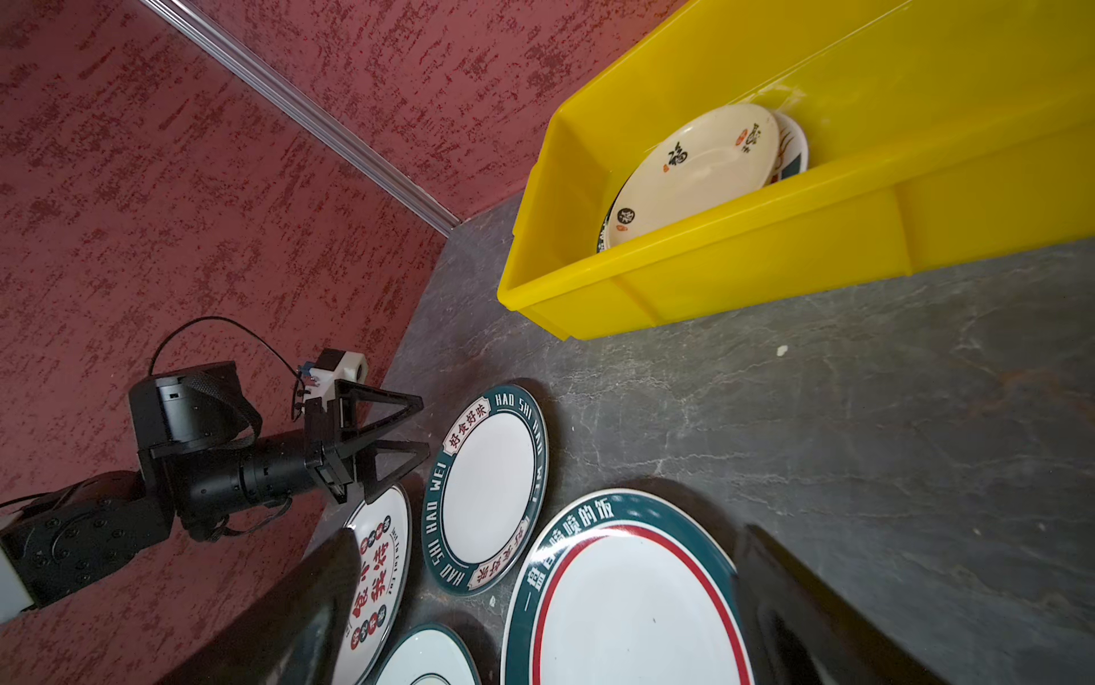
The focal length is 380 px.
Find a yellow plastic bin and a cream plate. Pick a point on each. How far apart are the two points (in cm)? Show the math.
Yellow plastic bin: pixel (941, 98), depth ≈ 23.8 cm
Cream plate: pixel (713, 162), depth ≈ 33.5 cm
Difference across the image ≈ 9.9 cm
Depth difference = 33.5 - 23.8 = 9.7 cm
Straight-line distance = sqrt(difference across the image^2 + depth difference^2) = sqrt(9.9^2 + 9.7^2) = 13.9 cm
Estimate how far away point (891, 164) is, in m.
0.155
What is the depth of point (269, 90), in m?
0.652
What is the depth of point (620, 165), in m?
0.450
